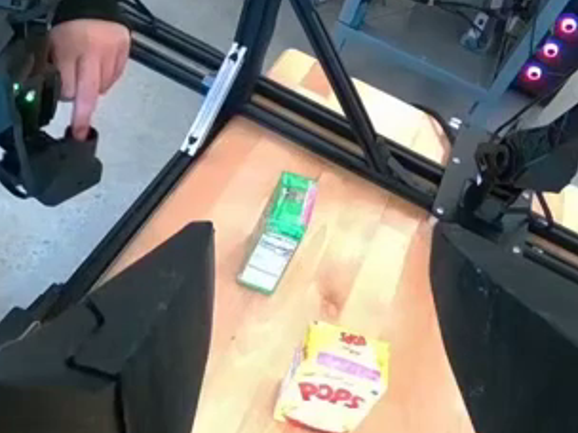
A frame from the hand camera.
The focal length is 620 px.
Would the yellow box make it through a 4 cm-wide passage? Answer yes or no.
No

